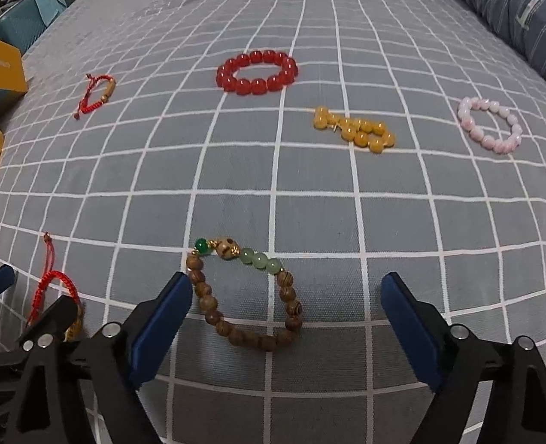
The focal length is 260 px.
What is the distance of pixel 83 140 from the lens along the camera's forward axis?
0.197 metres

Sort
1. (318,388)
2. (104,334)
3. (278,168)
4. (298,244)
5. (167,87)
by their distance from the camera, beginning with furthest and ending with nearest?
(167,87) > (278,168) > (298,244) > (318,388) > (104,334)

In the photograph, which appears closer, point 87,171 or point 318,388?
point 318,388

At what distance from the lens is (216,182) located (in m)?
0.162

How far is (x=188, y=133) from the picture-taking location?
0.183 meters

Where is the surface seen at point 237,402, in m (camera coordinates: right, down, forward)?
(-0.019, 0.089, 0.108)

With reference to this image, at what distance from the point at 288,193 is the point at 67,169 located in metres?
0.202

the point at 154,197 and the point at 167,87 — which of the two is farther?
the point at 167,87

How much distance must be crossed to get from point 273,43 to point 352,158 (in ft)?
0.599

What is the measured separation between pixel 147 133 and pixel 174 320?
0.513 feet

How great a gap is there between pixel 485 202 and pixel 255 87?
0.198m

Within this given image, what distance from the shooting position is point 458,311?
116 mm

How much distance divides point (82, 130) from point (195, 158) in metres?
0.153

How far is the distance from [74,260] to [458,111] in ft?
1.070

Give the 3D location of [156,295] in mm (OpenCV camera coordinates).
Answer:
(-66, 42, 135)

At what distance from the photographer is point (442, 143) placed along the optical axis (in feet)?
0.534

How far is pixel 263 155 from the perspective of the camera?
16.8cm

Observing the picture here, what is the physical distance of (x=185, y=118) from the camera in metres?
0.191

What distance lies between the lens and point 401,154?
0.161 m

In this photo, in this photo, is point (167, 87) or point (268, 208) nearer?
point (268, 208)

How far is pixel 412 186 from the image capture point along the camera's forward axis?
15.0 cm

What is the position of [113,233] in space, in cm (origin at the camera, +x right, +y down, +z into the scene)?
(-10.6, 0.9, 15.3)

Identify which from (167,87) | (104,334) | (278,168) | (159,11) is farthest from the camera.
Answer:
(159,11)
